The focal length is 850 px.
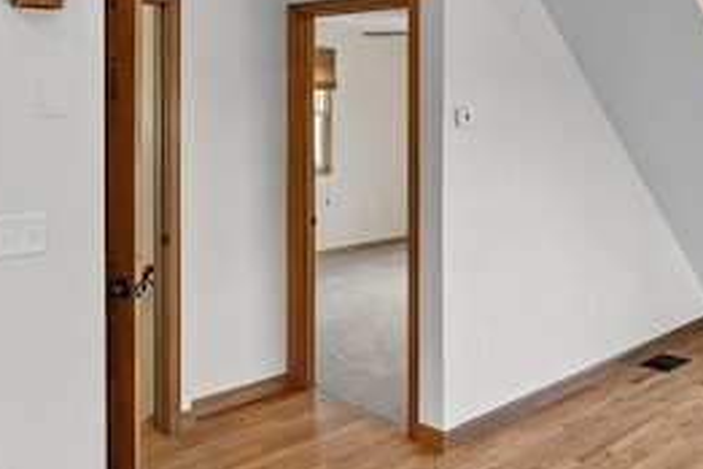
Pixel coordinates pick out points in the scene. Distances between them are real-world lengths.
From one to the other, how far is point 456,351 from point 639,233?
1.93 meters

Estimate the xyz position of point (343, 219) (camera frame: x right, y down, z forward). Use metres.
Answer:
(-0.10, -0.18, 8.74)

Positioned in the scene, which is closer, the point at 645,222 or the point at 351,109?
the point at 645,222

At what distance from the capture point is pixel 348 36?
8533 mm

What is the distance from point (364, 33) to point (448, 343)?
5.34m

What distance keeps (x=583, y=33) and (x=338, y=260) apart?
4.53 metres

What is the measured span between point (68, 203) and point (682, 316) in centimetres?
455

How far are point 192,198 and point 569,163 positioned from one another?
2030 mm

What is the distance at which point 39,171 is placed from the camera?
95.4 inches

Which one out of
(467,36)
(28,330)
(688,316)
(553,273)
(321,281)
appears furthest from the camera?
(321,281)

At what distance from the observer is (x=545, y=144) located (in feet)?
14.5

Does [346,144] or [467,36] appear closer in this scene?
[467,36]

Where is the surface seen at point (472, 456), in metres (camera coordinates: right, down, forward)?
(0.52, 0.95, 3.95)

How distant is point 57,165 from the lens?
8.08 feet

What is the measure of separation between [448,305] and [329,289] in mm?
3268

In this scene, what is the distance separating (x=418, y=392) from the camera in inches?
159

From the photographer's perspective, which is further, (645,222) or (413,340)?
(645,222)

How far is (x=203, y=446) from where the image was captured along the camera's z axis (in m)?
3.97

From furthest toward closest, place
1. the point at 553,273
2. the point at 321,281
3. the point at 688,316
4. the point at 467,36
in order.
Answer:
the point at 321,281 → the point at 688,316 → the point at 553,273 → the point at 467,36

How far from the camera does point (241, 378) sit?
14.5 feet

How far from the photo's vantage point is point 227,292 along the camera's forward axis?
4293 millimetres

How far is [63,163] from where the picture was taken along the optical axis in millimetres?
2472

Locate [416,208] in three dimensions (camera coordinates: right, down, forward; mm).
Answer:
(289, -131, 3906)
